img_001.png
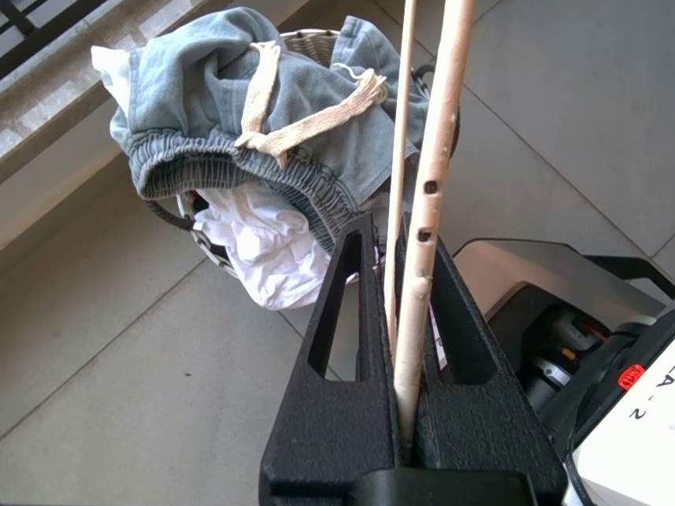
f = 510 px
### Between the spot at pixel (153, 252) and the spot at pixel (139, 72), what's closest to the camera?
The spot at pixel (139, 72)

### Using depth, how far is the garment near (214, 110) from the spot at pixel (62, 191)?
52.9 cm

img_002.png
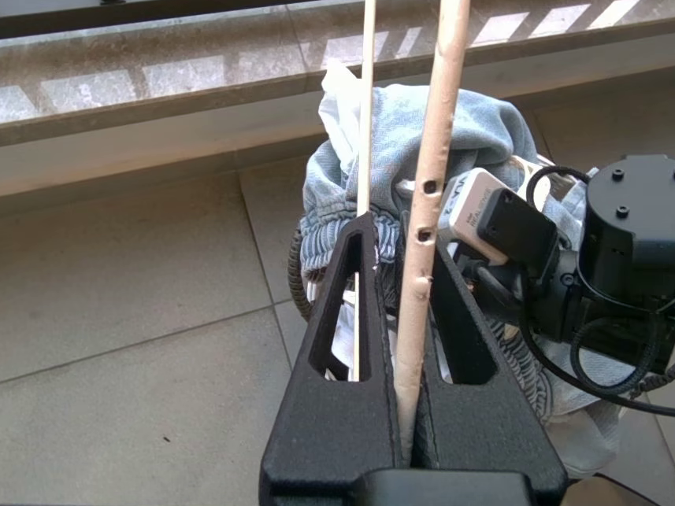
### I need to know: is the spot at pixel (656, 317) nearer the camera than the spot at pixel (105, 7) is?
Yes

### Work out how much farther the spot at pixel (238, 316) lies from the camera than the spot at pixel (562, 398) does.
38.5 cm

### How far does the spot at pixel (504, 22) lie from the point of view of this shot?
71.8 cm

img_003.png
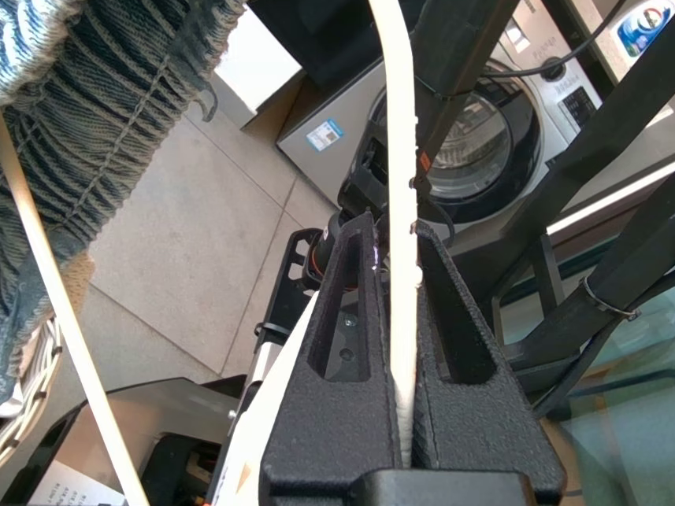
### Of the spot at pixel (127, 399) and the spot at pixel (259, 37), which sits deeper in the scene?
The spot at pixel (259, 37)

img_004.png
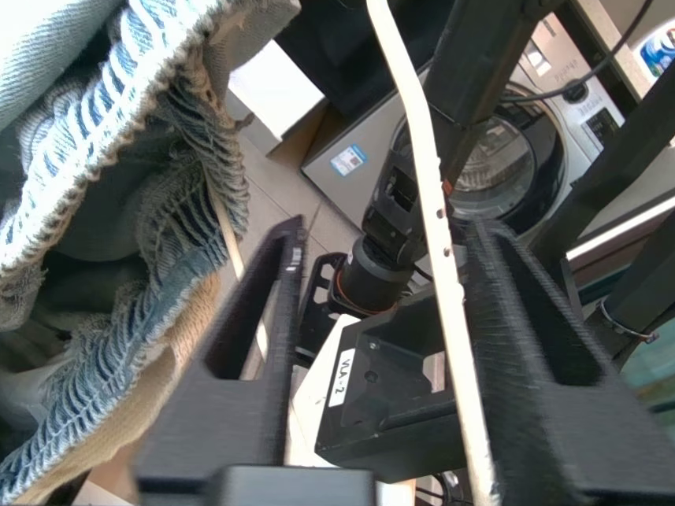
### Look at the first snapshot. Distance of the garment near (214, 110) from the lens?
58.9 cm

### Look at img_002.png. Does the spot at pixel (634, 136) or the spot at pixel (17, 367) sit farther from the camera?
The spot at pixel (634, 136)

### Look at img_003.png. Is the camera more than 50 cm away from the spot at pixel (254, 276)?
Yes

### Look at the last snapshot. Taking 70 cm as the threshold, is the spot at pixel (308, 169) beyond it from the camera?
Yes

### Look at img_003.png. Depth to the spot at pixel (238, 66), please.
136.8 cm

